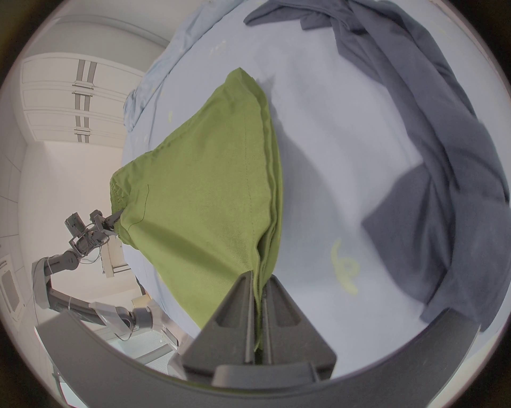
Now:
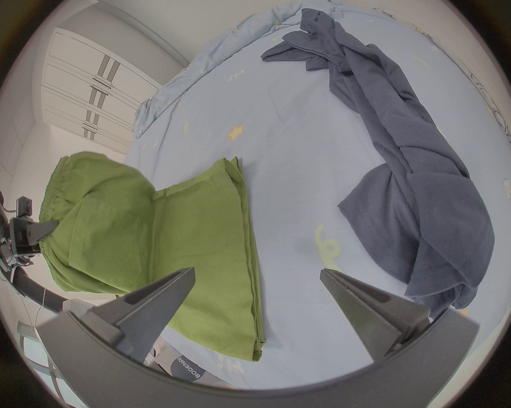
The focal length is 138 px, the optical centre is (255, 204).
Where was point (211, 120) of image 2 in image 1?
[195, 104]
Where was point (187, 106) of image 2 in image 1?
[170, 91]
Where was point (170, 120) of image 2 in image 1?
[156, 110]
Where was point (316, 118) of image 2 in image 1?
[328, 90]
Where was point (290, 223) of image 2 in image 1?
[300, 237]
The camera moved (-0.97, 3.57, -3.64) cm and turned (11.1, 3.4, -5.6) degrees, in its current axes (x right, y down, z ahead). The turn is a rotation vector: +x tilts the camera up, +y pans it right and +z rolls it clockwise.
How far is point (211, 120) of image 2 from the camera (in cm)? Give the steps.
Match in image 1: (195, 104)
Lens distortion: too large to triangulate
Depth ~ 28.3 cm
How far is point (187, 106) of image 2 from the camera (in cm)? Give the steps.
Match in image 1: (170, 91)
Lens distortion: too large to triangulate
Depth ~ 39.5 cm
